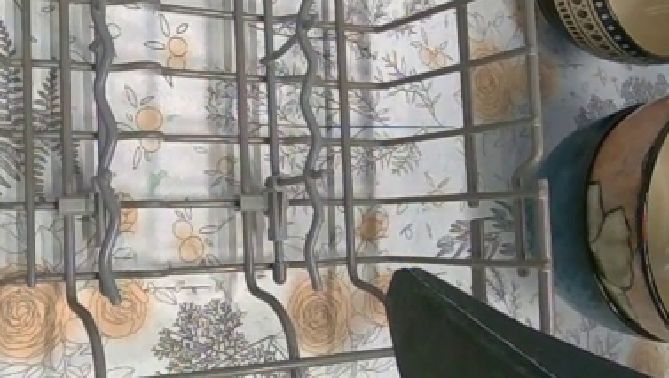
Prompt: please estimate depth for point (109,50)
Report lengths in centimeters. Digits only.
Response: 30.5

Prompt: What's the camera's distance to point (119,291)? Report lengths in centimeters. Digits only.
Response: 31.6

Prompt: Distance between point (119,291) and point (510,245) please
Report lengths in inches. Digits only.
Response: 9.4

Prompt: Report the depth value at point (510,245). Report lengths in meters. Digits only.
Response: 0.464

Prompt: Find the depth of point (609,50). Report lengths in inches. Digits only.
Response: 17.7

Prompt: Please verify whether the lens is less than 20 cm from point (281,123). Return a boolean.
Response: False

